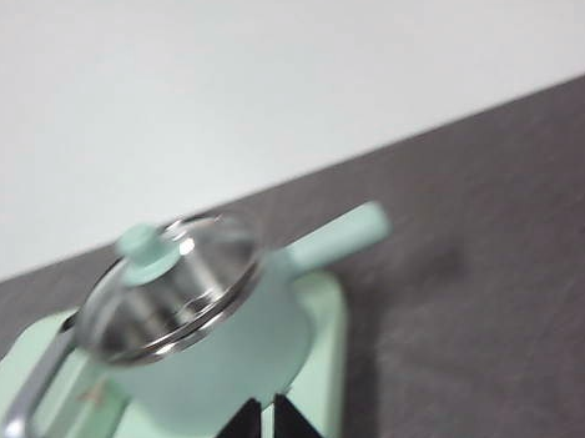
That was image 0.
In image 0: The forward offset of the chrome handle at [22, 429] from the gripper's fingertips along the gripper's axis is 22.8 cm.
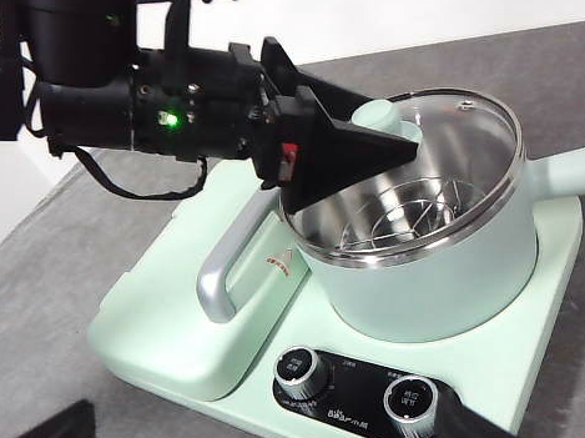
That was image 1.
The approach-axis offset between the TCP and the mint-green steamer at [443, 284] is 20.8 cm.
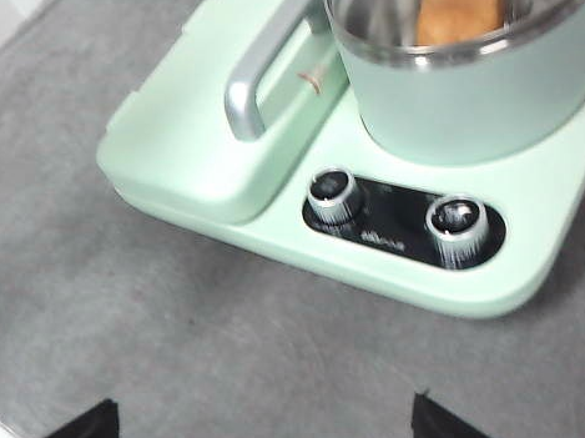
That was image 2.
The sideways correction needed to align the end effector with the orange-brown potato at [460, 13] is 11.1 cm to the right.
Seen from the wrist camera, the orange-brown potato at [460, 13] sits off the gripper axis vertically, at 9.8 cm up.
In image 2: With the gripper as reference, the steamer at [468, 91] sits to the right.
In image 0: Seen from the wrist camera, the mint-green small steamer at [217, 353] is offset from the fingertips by 3.1 cm to the left.
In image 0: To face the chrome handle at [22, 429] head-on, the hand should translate 17.0 cm to the left and 16.8 cm down.
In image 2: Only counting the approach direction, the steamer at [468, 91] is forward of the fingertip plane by 22.5 cm.
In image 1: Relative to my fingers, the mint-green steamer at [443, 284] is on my right.
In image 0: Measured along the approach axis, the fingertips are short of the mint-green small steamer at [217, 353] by 21.5 cm.
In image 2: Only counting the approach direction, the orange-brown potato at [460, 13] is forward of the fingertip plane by 25.1 cm.
